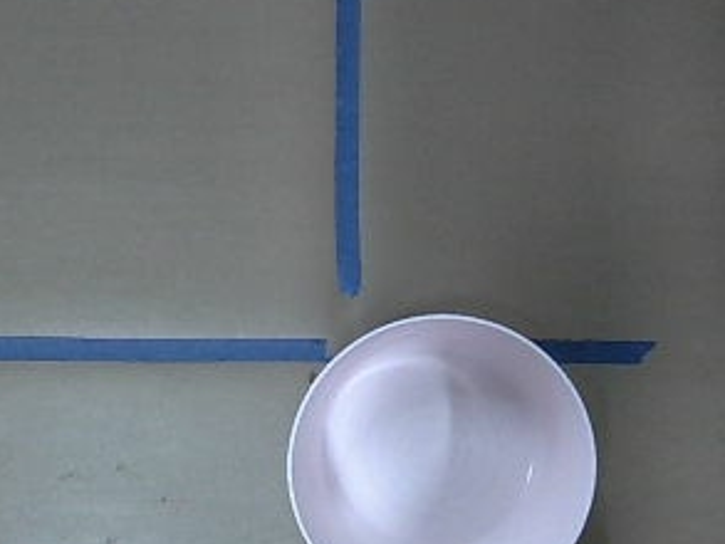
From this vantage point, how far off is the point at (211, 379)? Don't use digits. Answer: Forty-eight centimetres.
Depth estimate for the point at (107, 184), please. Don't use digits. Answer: Forty-eight centimetres.
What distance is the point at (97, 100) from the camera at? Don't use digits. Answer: Forty-eight centimetres.
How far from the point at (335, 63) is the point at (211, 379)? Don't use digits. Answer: Fourteen centimetres.
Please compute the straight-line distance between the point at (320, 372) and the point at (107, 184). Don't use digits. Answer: Twelve centimetres.
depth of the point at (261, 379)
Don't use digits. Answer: Forty-eight centimetres.
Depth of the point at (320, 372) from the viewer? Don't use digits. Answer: Forty-eight centimetres.
